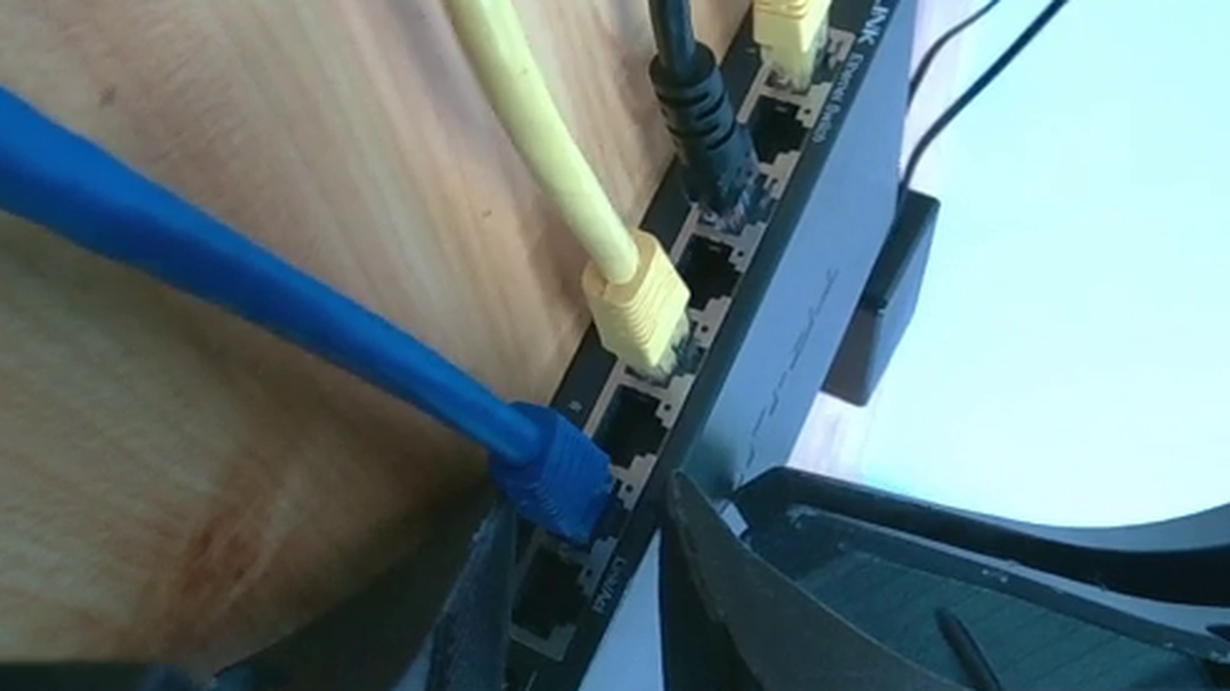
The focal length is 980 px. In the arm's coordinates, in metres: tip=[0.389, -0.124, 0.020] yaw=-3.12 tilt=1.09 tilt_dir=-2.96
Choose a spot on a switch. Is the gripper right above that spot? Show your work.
Switch: at (759, 390)
Where the gripper would land: (580, 505)
Error right in the image ≈ 0.044 m
Error up in the image ≈ -0.005 m (measured parallel to the ground, though from here the point appears above the landing spot)
Image right, in the arm's axes = (cos(yaw), sin(yaw)) = (cos(-3.12), sin(-3.12)) = (-1.000, -0.022)
Image up, in the arm's axes = (-sin(yaw), cos(yaw)) = (0.022, -1.000)
Move = error right · image right + error up · image up = 0.044 · (-1.000, -0.022) + (-0.005) · (0.022, -1.000) = (-0.044, 0.004) m
New position = tip + move = (0.389, -0.124) + (-0.044, 0.004) = (0.345, -0.120) m
Distance to move = √((-0.044)² + 0.004²) = 0.044 m
Lined up (within 0.02 m)? 0.044 ≥ 0.02, so no
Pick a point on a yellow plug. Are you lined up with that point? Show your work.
Yellow plug: at (634, 300)
Where the gripper would land: (580, 505)
Error right in the image ≈ 0.012 m
Error up in the image ≈ 0.033 m
Image right, in the arm's axes = (cos(yaw), sin(yaw)) = (cos(-3.12), sin(-3.12)) = (-1.000, -0.022)
Image up, in the arm's axes = (-sin(yaw), cos(yaw)) = (0.022, -1.000)
Move = error right · image right + error up · image up = 0.012 · (-1.000, -0.022) + 0.033 · (0.022, -1.000) = (-0.011, -0.033) m
New position = tip + move = (0.389, -0.124) + (-0.011, -0.033) = (0.378, -0.157) m
Distance to move = √((-0.011)² + (-0.033)²) = 0.035 m
Lined up (within 0.02 m)? 0.035 ≥ 0.02, so no
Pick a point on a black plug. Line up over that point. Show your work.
Black plug: at (702, 115)
Where the gripper would land: (580, 505)
Error right in the image ≈ 0.034 m
Error up in the image ≈ 0.050 m
Image right, in the arm's axes = (cos(yaw), sin(yaw)) = (cos(-3.12), sin(-3.12)) = (-1.000, -0.022)
Image up, in the arm's axes = (-sin(yaw), cos(yaw)) = (0.022, -1.000)
Move = error right · image right + error up · image up = 0.034 · (-1.000, -0.022) + 0.050 · (0.022, -1.000) = (-0.033, -0.051) m
New position = tip + move = (0.389, -0.124) + (-0.033, -0.051) = (0.356, -0.175) m
Distance to move = √((-0.033)² + (-0.051)²) = 0.061 m
Already lined up (within 0.02 m)? 0.061 ≥ 0.02, so no
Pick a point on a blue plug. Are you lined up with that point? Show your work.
Blue plug: at (555, 472)
Where the gripper would land: (580, 505)
Error right in the image ≈ -0.012 m
Error up in the image ≈ 0.020 m
Image right, in the arm's axes = (cos(yaw), sin(yaw)) = (cos(-3.12), sin(-3.12)) = (-1.000, -0.022)
Image up, in the arm's axes = (-sin(yaw), cos(yaw)) = (0.022, -1.000)
Move = error right · image right + error up · image up = -0.012 · (-1.000, -0.022) + 0.020 · (0.022, -1.000) = (0.012, -0.020) m
New position = tip + move = (0.389, -0.124) + (0.012, -0.020) = (0.401, -0.144) m
Distance to move = √(0.012² + (-0.020)²) = 0.023 m
Lined up (within 0.02 m)? 0.023 ≥ 0.02, so no
